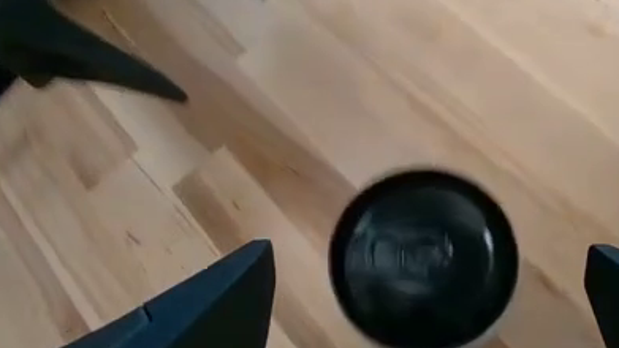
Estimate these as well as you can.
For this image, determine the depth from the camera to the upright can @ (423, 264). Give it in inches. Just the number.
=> 5.6
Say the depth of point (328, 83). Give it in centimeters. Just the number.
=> 35.6
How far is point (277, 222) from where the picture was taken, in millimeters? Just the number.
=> 330
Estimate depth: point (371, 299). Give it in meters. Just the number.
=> 0.143
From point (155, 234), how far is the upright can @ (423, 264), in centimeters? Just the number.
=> 24.2
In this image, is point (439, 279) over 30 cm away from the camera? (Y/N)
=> N
